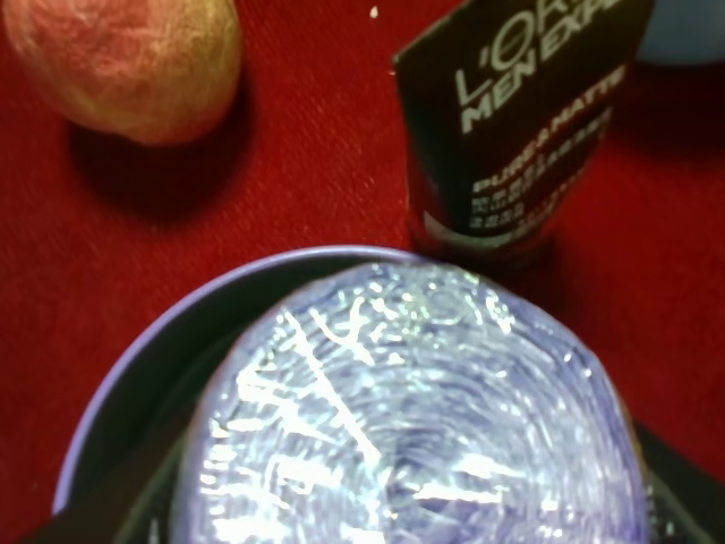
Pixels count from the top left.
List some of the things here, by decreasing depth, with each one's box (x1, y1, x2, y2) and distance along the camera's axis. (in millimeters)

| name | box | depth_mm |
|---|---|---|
| blue cup | [639, 0, 725, 66] | 219 |
| purple bowl | [52, 246, 421, 513] | 201 |
| red yellow fruit | [3, 0, 244, 145] | 196 |

